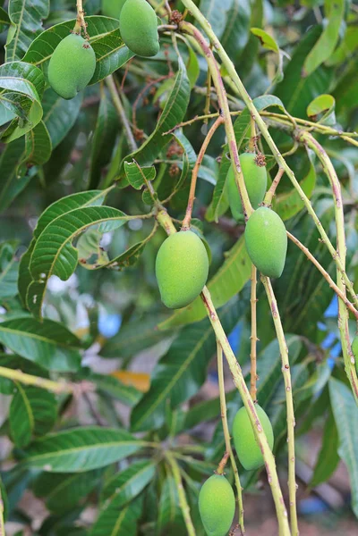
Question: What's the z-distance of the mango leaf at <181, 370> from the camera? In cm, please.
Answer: 104.3

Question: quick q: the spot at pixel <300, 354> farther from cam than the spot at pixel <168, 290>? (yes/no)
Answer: yes

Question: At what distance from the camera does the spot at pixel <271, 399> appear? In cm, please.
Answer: 98.7

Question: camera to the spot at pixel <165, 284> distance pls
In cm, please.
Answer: 60.2

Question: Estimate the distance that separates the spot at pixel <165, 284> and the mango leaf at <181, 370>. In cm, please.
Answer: 45.3

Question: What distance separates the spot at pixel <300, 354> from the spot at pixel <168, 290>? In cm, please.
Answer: 50.1

